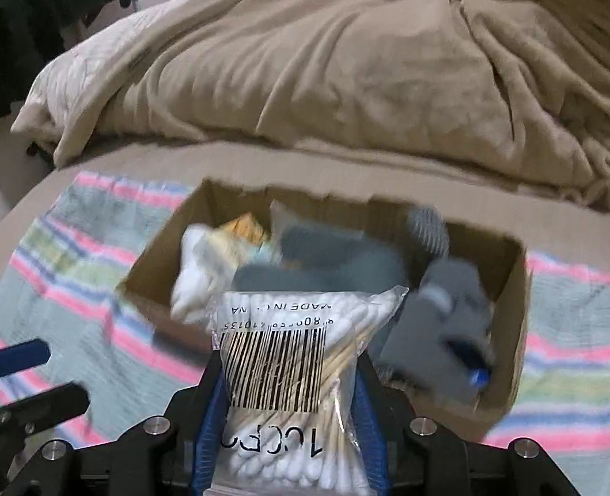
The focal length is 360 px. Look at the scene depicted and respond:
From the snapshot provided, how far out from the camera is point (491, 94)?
336mm

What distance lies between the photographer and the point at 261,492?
3.39 inches

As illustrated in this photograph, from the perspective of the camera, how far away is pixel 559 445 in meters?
0.149

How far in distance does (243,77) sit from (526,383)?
1.538ft

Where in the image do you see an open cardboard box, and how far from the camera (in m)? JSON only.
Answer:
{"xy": [516, 327], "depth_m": 0.168}

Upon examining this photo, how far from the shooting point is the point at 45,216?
0.366 m

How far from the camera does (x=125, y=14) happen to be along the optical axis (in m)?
1.395

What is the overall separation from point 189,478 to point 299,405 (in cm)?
4.4

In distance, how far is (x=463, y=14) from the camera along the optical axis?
1.170ft

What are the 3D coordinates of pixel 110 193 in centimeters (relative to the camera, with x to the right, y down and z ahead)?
(-24.0, -7.1, 39.0)

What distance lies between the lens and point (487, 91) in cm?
33.7

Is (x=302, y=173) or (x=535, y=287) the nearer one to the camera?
(x=535, y=287)

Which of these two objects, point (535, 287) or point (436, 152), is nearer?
point (535, 287)

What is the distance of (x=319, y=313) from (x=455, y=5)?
19.03 inches

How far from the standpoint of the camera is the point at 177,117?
0.513m

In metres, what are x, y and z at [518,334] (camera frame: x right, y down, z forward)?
(0.114, 0.044, 0.160)

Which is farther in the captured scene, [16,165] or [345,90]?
[16,165]

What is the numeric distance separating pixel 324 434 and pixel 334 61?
41.7 centimetres
